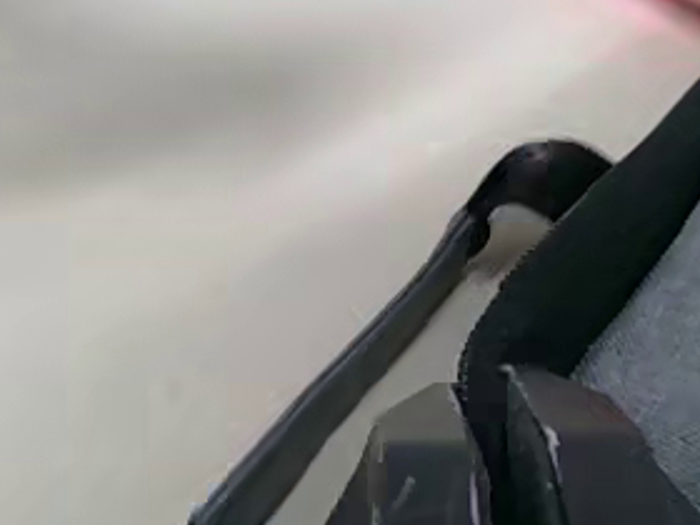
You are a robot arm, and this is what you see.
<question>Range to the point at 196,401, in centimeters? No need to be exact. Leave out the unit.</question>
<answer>20</answer>
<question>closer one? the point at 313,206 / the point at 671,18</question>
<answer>point at 313,206</answer>
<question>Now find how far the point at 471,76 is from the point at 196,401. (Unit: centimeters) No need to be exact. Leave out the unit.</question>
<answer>13</answer>
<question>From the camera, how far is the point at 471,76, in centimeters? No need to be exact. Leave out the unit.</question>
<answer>28</answer>
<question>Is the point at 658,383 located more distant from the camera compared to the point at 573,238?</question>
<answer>no</answer>
